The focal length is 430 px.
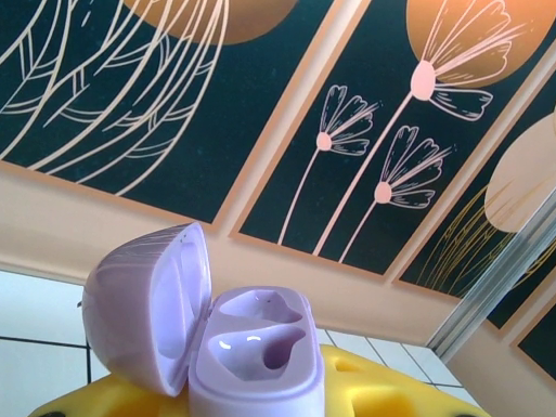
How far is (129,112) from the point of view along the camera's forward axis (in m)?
0.464

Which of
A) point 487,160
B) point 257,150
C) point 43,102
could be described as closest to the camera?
point 43,102

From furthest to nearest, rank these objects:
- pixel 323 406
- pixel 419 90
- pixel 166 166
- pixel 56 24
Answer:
1. pixel 419 90
2. pixel 166 166
3. pixel 56 24
4. pixel 323 406

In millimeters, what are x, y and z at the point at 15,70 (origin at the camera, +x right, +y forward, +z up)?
(-257, 403, 135)

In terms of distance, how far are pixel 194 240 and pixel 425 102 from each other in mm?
591

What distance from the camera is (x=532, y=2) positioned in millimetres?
598

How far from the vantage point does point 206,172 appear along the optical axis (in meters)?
0.538

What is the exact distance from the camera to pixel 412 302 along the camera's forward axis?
2.780 ft

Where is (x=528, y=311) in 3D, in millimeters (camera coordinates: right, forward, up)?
(479, 843, -198)

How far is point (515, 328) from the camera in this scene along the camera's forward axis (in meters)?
0.850

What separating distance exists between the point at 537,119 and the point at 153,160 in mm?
617

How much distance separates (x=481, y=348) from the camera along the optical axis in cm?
88.9

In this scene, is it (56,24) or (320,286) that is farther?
(320,286)

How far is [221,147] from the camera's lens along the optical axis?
0.528 metres

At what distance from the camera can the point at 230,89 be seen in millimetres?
496

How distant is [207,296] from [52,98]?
1.382 ft

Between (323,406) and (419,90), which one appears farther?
(419,90)

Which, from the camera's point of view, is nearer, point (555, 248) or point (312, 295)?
point (312, 295)

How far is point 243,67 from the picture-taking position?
0.489m

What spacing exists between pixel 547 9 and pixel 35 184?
710 millimetres

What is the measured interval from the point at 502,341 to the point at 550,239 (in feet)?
0.715

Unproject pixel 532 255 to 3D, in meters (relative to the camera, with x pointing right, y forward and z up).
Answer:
(0.493, 0.854, -0.090)

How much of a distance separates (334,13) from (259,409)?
513 millimetres
